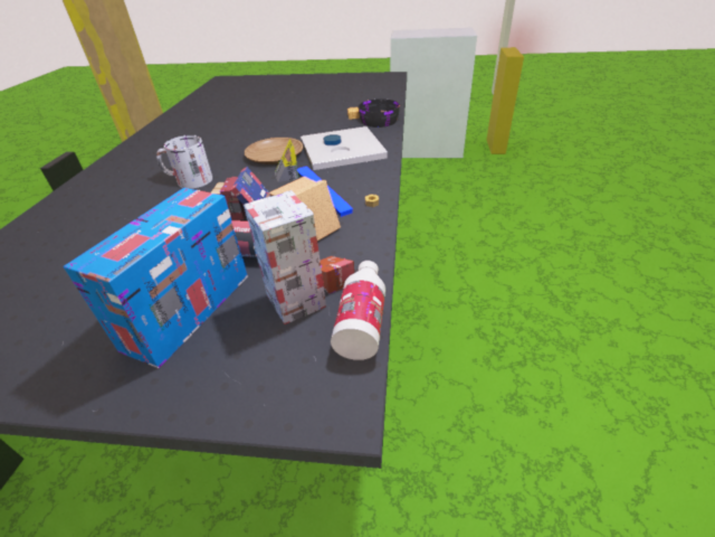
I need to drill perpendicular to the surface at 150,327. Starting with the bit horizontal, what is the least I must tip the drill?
0 deg
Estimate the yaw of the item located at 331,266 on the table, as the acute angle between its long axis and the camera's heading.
28 deg
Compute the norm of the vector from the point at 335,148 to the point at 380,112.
20.3 cm
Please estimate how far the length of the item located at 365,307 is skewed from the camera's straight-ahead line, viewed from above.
10 deg
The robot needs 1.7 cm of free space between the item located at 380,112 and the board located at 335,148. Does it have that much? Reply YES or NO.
YES
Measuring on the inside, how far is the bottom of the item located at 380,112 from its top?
4.3 cm
